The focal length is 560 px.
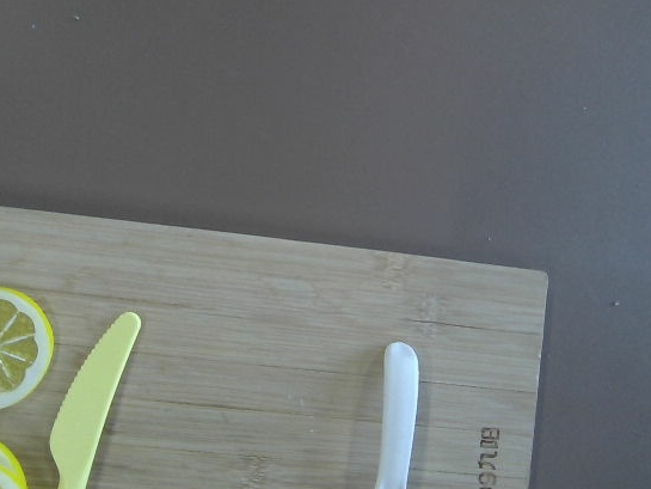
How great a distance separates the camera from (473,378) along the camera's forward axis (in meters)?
0.288

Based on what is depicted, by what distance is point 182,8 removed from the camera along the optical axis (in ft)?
0.950

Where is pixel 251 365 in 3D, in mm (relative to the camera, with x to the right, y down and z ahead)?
(-36, 59, 273)

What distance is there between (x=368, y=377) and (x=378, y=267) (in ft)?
0.182

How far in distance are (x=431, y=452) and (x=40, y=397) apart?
0.630ft

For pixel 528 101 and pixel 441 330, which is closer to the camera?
pixel 441 330

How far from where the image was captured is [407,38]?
12.02 inches

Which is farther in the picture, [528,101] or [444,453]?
[528,101]

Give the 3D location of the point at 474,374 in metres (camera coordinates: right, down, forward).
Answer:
(0.076, 0.067, 0.288)

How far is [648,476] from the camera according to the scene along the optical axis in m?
0.313

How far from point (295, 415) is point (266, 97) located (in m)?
0.164

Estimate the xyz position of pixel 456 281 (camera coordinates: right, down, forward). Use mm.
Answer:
(68, 19, 289)

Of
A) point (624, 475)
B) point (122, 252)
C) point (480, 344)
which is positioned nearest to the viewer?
point (122, 252)

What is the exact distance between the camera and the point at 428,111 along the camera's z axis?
30.6cm

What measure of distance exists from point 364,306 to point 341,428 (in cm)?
6.1

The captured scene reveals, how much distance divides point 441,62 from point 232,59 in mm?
115

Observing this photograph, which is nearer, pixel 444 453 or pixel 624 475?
pixel 444 453

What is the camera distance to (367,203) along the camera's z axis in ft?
0.983

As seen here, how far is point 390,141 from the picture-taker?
0.992 feet

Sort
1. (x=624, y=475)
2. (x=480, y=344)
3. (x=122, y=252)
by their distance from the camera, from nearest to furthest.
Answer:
(x=122, y=252), (x=480, y=344), (x=624, y=475)

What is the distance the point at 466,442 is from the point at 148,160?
21.8 centimetres

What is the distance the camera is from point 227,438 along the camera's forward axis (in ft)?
0.887

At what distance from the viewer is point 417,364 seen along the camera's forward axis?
0.904 feet
